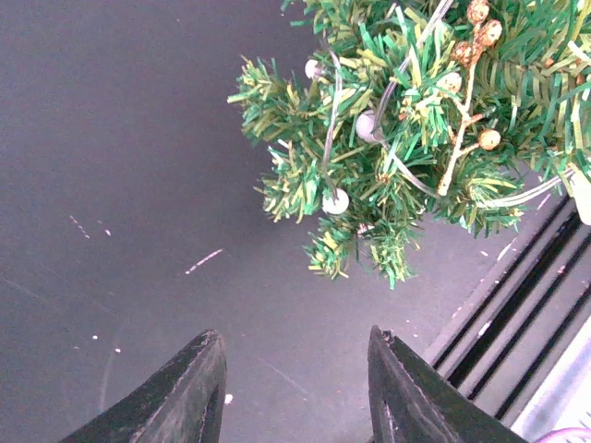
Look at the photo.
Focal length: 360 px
Between the branches at (x=406, y=138) and the spot at pixel (x=306, y=173), the object deeper in the scene is the spot at pixel (x=306, y=173).
The estimated depth of the rail at (x=526, y=305) from the camera is 36.1 centimeters.
The depth of the spot at pixel (x=270, y=362) is 33.9 centimeters.
The spot at pixel (x=40, y=118) appears at a camera distance of 39.1 centimeters.
By my estimate, the spot at pixel (x=203, y=133) is 39.2 centimeters from the camera.
By my estimate, the spot at pixel (x=231, y=45) is 41.9 centimeters from the camera.
